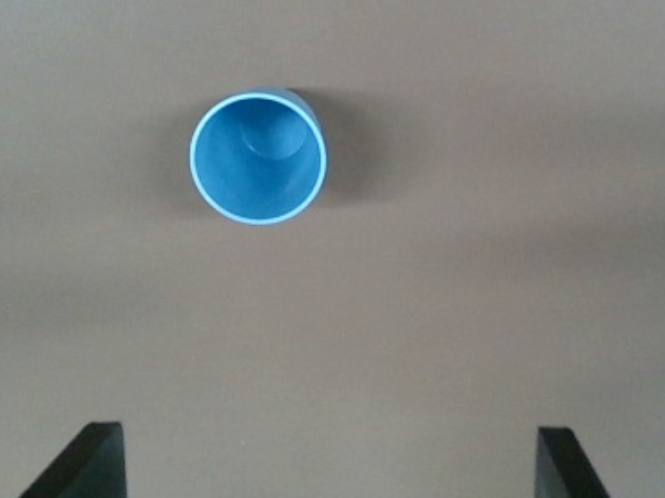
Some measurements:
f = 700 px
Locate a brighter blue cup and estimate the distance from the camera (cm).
<256, 160>, 50 cm
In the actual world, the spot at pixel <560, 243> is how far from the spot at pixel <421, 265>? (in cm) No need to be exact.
11
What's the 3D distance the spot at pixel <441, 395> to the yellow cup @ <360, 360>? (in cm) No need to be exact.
No yellow cup in view.
